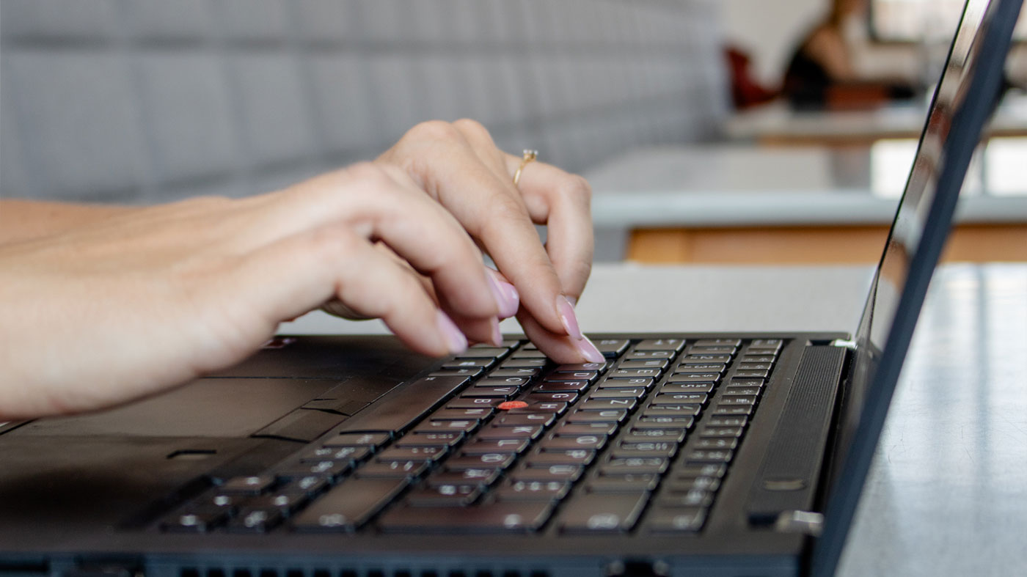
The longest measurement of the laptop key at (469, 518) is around 3.6 centimeters.
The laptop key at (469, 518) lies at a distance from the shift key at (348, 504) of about 2.8 centimeters.
